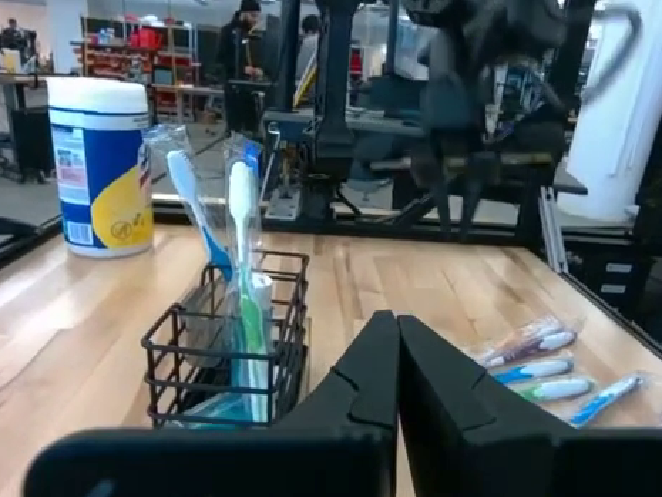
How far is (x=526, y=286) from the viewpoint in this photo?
611 millimetres

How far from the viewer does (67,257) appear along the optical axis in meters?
0.579

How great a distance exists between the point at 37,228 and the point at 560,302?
0.689 m

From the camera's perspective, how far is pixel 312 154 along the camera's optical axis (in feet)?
2.288

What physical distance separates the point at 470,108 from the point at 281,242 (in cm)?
37.4

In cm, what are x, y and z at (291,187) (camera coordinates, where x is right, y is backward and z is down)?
(-6.2, -73.6, -9.7)

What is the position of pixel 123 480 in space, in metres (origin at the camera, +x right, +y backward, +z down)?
(-0.016, -0.036, 0.018)

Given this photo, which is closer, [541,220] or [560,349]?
[560,349]

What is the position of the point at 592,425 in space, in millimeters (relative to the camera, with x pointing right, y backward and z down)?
(212, -359, 143)

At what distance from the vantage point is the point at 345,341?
0.451 meters

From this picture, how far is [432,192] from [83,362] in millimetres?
335

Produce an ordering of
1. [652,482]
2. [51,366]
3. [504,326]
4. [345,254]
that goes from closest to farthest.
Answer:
[652,482] < [51,366] < [504,326] < [345,254]

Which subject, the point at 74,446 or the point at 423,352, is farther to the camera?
the point at 423,352

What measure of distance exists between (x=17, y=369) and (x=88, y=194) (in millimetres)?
251

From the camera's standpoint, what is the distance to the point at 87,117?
1.747ft

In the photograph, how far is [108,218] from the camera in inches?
22.60

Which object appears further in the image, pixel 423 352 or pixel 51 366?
pixel 51 366

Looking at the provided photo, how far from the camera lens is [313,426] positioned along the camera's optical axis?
58mm

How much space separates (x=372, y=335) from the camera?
0.299 feet

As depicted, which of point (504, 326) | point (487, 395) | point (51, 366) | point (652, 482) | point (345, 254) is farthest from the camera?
point (345, 254)

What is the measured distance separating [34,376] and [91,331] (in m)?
0.071

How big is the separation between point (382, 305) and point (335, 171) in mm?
273

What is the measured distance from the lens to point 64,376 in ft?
1.206
